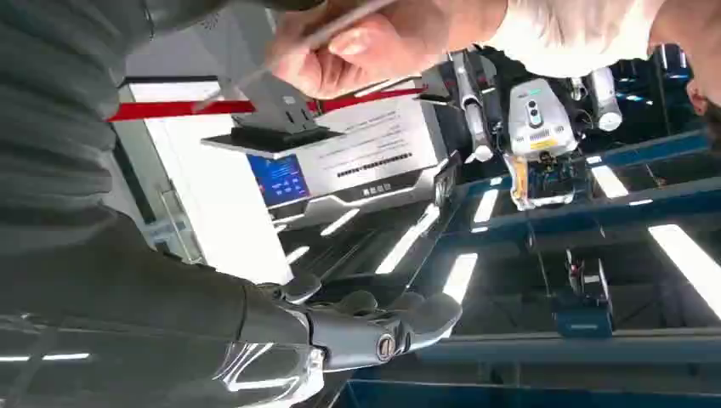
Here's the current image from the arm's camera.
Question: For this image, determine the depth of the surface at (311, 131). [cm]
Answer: about 138.5 cm

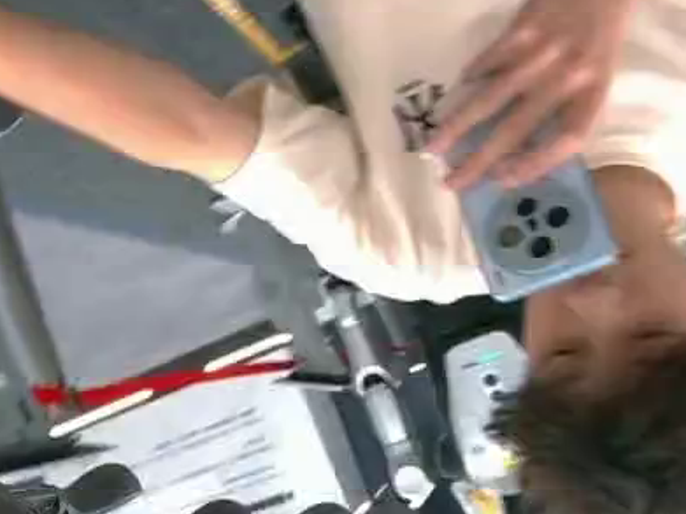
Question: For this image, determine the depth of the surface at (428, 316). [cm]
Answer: about 200.4 cm

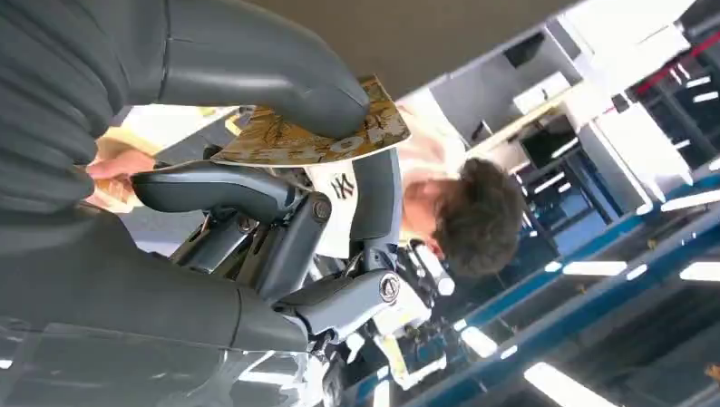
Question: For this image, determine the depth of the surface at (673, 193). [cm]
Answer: about 565.4 cm

